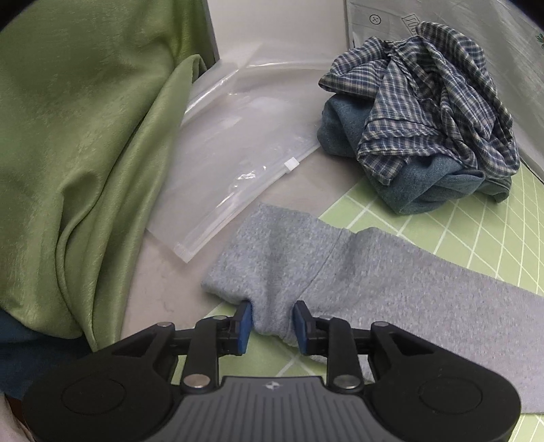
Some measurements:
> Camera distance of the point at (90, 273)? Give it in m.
0.158
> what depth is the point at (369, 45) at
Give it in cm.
21.6
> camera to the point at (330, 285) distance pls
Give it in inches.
6.5
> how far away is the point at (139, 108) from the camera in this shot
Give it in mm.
240
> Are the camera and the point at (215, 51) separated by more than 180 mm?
Yep
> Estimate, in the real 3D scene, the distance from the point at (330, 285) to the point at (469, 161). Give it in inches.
7.2
